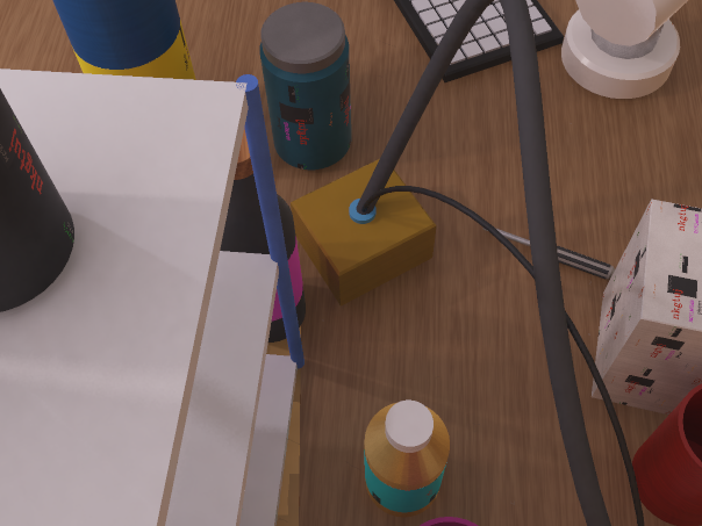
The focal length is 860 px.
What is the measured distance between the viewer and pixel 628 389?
65.1 centimetres

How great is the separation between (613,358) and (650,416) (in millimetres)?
84

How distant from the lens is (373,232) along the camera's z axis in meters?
0.69

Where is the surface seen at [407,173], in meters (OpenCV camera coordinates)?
(0.052, -0.083, 0.789)

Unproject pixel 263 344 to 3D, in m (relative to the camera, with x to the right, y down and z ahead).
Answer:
(-0.053, 0.049, 0.514)

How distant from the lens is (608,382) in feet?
2.13

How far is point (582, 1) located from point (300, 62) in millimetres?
280

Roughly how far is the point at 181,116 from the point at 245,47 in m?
0.50

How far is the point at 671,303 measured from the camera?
56.0 centimetres

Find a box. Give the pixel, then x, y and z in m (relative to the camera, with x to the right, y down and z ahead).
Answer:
(673, 305), at (0.208, 0.028, 0.559)

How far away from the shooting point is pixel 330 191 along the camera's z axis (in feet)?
2.34

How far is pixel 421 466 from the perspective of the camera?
0.55 metres

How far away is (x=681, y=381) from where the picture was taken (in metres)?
0.62

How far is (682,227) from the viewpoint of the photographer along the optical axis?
587mm

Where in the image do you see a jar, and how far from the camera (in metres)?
(307, 84), 0.682 metres

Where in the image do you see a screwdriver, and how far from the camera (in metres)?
(572, 259), 0.728 metres
